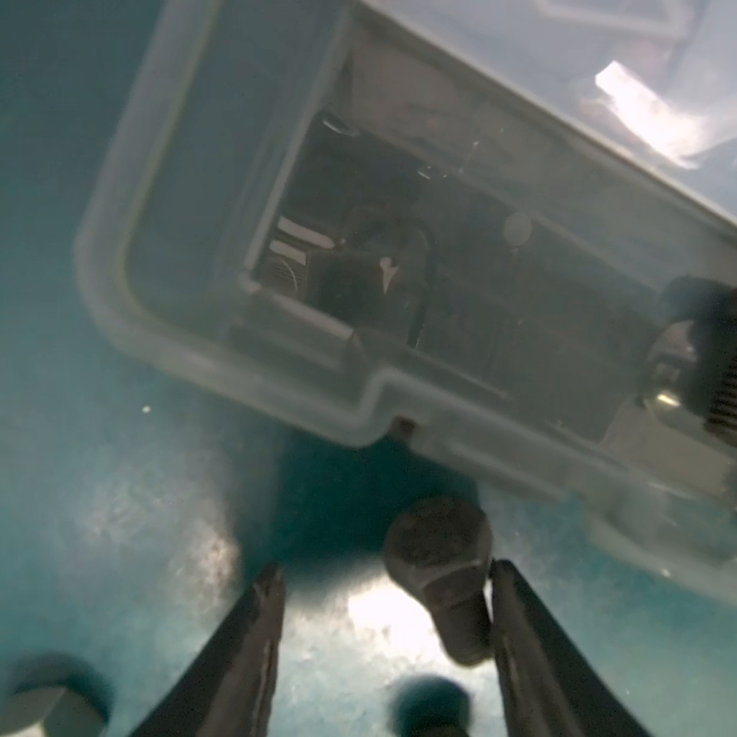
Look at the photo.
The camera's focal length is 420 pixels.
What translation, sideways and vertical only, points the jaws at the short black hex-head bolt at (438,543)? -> 12 millimeters to the right, 14 millimeters up
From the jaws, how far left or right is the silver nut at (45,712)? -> 74 millimeters to the left
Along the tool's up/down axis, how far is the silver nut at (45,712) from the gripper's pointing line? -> 20 millimeters down
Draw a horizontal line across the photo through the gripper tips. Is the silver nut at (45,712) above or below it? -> below
